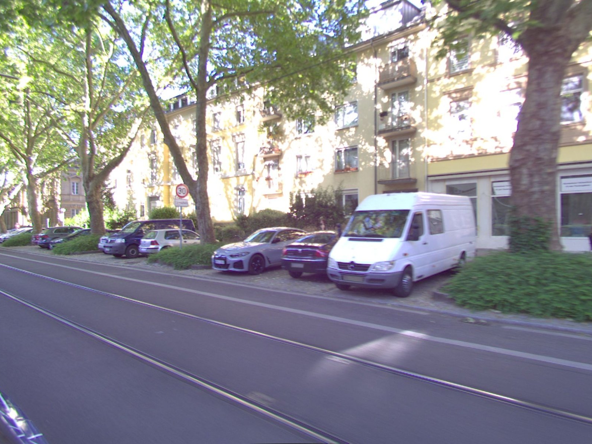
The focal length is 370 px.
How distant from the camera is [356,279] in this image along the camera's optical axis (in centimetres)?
825

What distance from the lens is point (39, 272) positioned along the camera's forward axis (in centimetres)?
1284

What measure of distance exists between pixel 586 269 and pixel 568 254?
91 centimetres

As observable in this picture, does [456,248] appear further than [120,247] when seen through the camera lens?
No

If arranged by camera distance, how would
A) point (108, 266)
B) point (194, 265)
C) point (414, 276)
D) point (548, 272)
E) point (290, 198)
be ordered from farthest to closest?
point (290, 198) → point (108, 266) → point (194, 265) → point (414, 276) → point (548, 272)

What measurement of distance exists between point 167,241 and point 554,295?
15.3m

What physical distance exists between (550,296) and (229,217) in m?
27.1

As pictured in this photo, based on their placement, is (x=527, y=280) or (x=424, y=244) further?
(x=424, y=244)

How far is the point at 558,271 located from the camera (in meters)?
6.85

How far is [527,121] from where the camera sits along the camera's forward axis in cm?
786

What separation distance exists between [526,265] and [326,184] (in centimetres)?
1827

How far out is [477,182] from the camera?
62.1ft

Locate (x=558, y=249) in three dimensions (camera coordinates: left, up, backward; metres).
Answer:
(-5.63, -0.58, -7.90)

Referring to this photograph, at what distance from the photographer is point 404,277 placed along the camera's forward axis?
820cm

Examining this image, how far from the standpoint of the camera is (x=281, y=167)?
27764mm

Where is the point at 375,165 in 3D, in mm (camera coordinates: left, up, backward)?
(-4870, 3339, -22539)

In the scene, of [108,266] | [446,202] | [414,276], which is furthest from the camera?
[108,266]

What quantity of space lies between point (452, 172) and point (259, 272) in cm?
1284

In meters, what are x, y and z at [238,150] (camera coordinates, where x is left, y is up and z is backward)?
(4.84, 5.90, -31.22)

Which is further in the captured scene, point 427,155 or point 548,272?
point 427,155

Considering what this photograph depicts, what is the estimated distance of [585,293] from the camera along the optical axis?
6.36 metres

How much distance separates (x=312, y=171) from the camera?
26338mm

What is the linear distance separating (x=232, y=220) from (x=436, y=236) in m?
23.6
